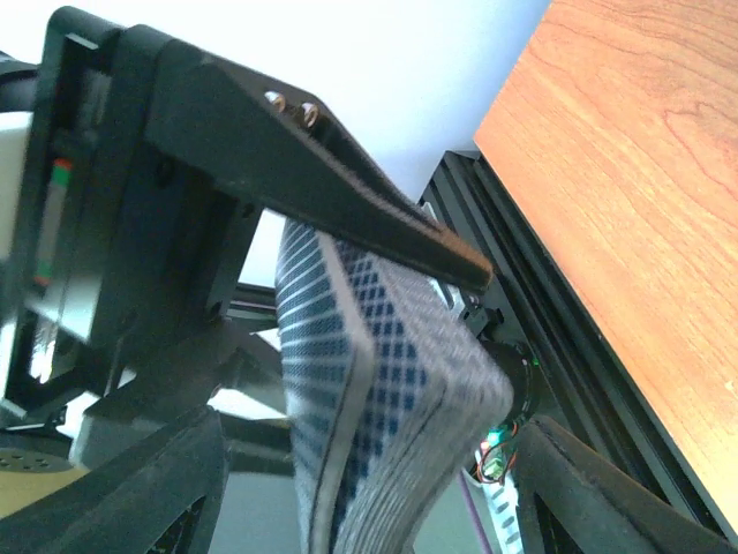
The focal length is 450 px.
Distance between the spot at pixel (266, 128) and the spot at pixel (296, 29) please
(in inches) 16.3 in
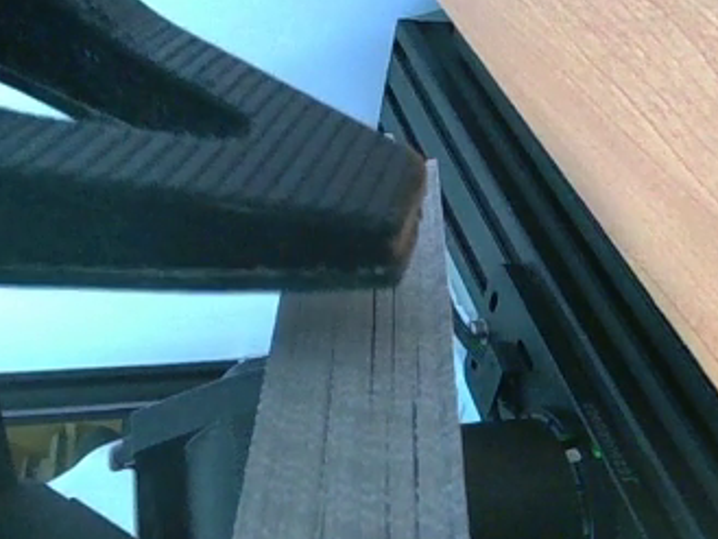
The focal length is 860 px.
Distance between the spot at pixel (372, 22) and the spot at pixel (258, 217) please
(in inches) 17.7 in
